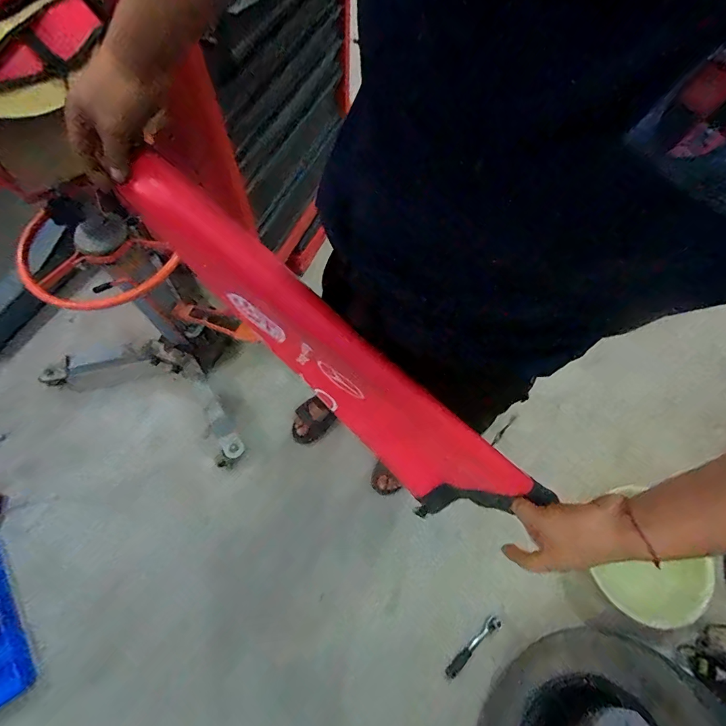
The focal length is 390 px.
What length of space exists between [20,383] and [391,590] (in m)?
1.439

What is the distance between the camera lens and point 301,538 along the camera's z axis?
4.189 feet

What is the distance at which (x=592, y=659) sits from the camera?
94.6cm

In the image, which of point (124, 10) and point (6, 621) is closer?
point (124, 10)

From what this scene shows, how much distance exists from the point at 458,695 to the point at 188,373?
1239mm

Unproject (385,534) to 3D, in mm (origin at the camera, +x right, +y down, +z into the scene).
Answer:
(73, 566, 1278)

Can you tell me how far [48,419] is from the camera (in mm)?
1348

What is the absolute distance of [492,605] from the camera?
1122mm

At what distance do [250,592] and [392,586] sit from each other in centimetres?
44.0

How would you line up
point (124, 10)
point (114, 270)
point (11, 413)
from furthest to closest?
point (11, 413)
point (114, 270)
point (124, 10)

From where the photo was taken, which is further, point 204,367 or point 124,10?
point 204,367

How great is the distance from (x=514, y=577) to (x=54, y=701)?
1.261 m

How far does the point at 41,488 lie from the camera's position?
1.242 meters

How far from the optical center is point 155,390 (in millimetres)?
1327

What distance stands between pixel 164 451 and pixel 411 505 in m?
0.849

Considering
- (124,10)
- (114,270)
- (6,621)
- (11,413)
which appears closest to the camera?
(124,10)

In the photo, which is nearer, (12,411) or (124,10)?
(124,10)

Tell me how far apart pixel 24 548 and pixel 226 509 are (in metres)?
0.579

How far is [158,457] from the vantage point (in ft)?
4.262

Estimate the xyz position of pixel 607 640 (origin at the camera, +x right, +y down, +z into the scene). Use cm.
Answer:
(60.3, 68.6, 95.8)

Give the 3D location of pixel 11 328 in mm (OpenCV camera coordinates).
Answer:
(-1251, -123, 1381)

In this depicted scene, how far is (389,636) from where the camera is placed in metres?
1.158

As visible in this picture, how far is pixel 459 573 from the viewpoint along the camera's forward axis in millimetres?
1183
